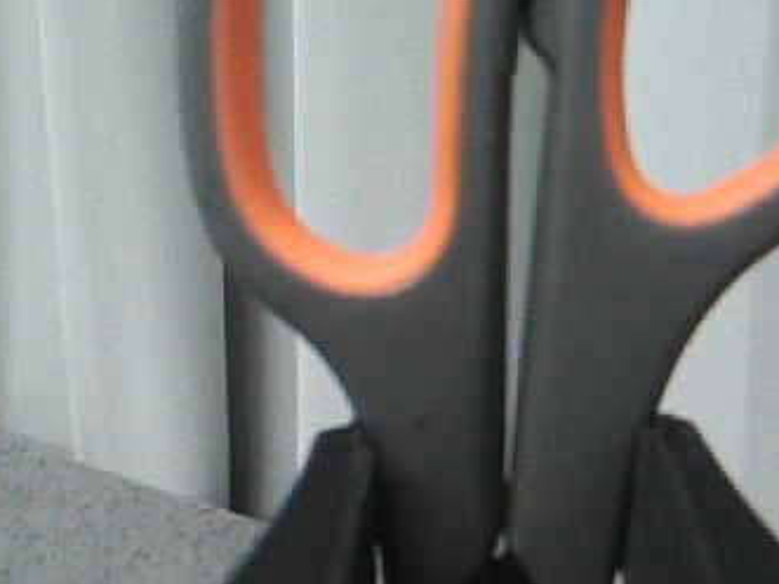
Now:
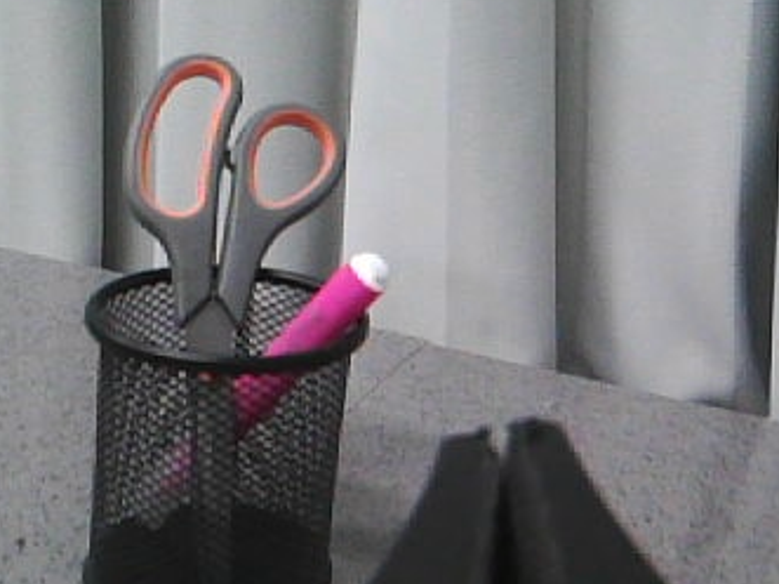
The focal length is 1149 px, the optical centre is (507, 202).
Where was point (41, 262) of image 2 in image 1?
[145, 495]
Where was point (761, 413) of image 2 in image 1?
out of view
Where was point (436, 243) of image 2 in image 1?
hidden
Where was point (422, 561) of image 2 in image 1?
on the gripper
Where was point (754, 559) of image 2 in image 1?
out of view
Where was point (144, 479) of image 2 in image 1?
out of view
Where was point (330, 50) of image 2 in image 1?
hidden
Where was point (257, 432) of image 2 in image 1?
out of view
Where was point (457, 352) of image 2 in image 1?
out of view
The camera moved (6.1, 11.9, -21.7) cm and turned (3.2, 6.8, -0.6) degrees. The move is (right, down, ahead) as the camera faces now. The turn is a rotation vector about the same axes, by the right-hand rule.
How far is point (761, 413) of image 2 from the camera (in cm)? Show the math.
Match in image 1: out of view, so can't triangulate
Depth by eye ≈ 63.8 cm
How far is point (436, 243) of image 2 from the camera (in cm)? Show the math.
Match in image 1: hidden, so can't triangulate
Depth by eye ≈ 62.3 cm
